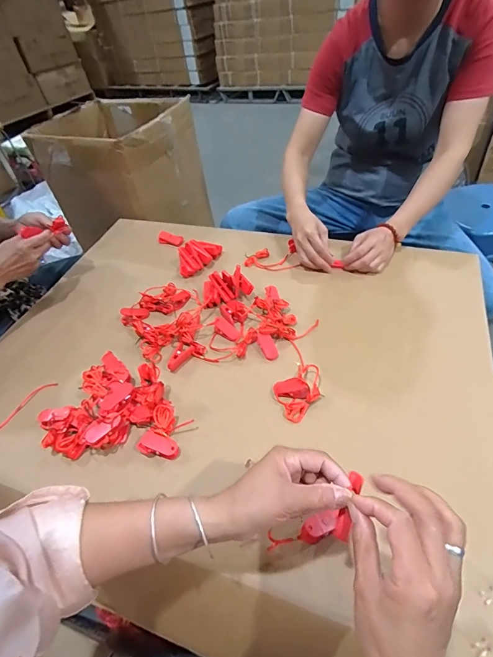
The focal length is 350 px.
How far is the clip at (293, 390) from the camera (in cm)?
49.7
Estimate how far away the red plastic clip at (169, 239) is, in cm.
81.5
